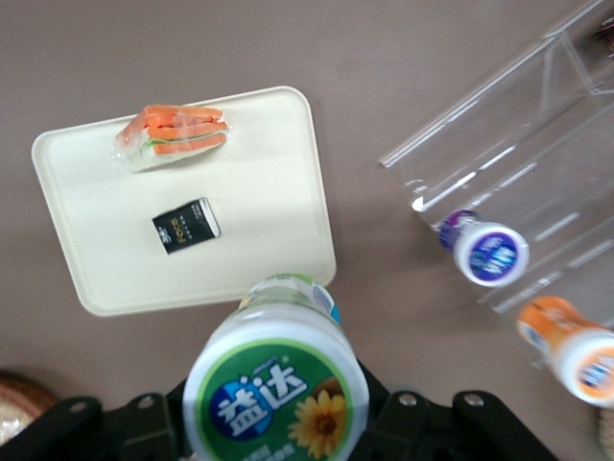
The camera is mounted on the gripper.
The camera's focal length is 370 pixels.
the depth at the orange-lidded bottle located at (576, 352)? approx. 10.7 inches
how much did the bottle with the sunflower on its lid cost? can't tell from the photo
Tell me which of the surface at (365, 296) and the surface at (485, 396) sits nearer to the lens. the surface at (485, 396)
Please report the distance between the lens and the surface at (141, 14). approx. 17.8 inches
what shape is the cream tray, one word rectangular
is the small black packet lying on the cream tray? yes, it is
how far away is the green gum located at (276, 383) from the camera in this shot approx. 4.2 inches
